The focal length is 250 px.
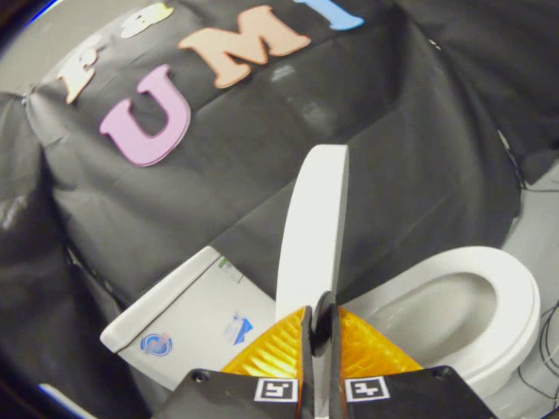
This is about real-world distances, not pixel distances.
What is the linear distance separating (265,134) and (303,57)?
0.978 feet

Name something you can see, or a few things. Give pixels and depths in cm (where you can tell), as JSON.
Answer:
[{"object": "white tank", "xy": [189, 317], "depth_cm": 29.9}, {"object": "open bowl", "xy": [441, 317]}, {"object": "white seat ring", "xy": [511, 310]}, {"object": "white toilet lid", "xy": [313, 226]}]

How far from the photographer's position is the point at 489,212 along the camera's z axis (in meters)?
0.651

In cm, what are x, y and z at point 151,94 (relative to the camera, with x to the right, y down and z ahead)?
(-40.4, -38.9, 60.8)

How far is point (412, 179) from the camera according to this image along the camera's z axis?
65.3 centimetres

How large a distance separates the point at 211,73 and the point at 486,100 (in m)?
0.995

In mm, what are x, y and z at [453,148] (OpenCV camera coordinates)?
(556, -236, 649)

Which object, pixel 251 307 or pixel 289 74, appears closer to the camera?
pixel 251 307

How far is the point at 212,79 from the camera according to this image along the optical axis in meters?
0.602

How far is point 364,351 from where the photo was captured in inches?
3.38

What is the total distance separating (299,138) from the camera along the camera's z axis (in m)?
0.649

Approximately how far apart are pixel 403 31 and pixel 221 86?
0.711 meters

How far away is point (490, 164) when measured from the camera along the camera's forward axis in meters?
0.648

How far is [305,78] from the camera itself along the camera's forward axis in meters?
0.620

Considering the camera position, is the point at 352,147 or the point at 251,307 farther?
the point at 352,147

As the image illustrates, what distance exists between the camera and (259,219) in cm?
66.6

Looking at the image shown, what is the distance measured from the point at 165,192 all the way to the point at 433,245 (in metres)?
0.817

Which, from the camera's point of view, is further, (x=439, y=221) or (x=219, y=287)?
(x=439, y=221)
